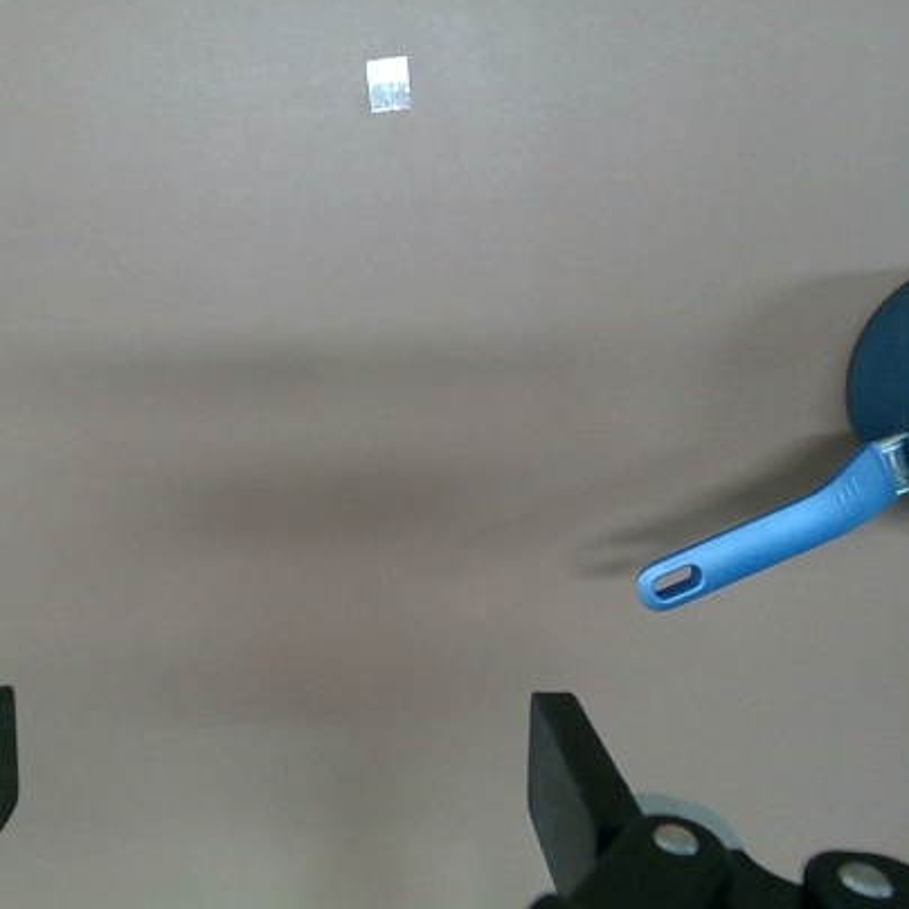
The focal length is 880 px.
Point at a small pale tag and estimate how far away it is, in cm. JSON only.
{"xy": [388, 86], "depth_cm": 52.2}
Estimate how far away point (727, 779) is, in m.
0.625
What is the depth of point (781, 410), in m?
0.562
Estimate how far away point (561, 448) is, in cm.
57.1
